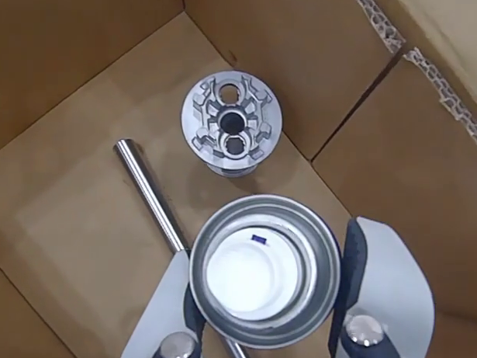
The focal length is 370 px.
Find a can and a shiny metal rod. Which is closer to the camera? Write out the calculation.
Can: pixel (264, 258), depth ~ 9.2 cm
Shiny metal rod: pixel (126, 149), depth ~ 25.2 cm
Depths: 9.2 < 25.2
Answer: can
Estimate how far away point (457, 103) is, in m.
0.132
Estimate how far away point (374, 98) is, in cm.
16.6
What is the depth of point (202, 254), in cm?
9.8
